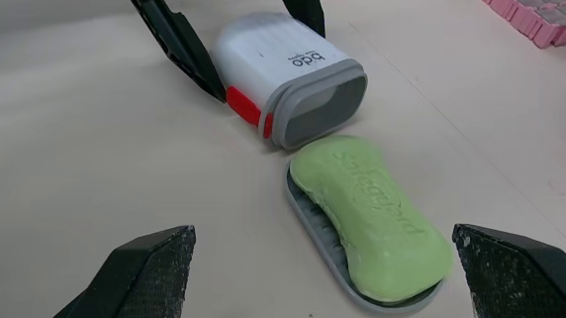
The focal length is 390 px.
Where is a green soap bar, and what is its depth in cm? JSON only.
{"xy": [399, 256], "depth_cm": 16.7}
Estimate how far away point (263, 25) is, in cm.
23.8
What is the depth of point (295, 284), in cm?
17.7
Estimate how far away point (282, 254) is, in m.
0.187
